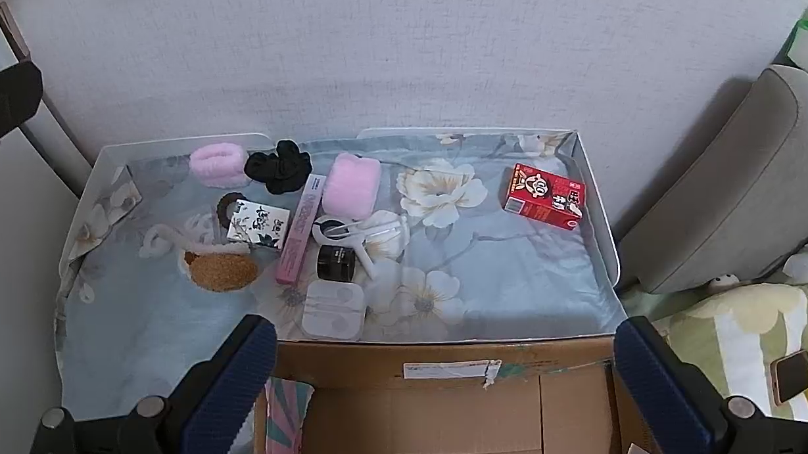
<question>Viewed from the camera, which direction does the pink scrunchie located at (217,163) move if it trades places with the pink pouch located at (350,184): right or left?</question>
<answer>right</answer>
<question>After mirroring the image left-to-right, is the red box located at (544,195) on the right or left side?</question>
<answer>left</answer>
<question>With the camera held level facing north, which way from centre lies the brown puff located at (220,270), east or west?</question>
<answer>west</answer>
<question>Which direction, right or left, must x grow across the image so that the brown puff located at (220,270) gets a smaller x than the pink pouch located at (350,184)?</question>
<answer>right</answer>
